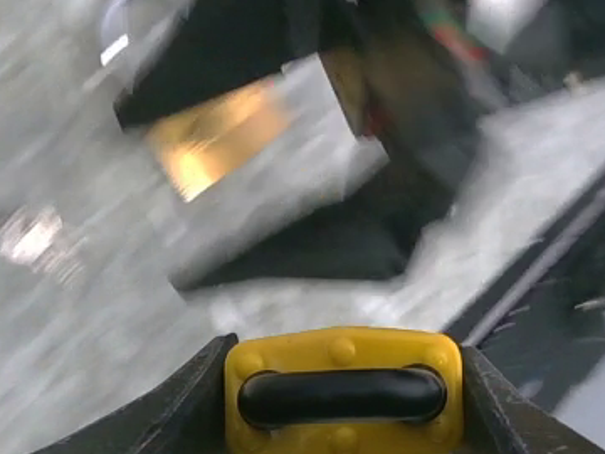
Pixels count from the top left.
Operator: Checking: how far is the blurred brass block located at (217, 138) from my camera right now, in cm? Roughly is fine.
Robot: roughly 35 centimeters
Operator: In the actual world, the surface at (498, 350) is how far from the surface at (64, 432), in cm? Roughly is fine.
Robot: roughly 32 centimeters
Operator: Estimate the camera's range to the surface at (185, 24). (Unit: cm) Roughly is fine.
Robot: roughly 22 centimeters
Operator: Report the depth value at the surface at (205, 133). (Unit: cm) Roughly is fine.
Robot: roughly 34 centimeters
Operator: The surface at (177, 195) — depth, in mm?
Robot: roughly 356 millimeters
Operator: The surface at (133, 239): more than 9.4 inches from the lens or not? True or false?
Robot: true
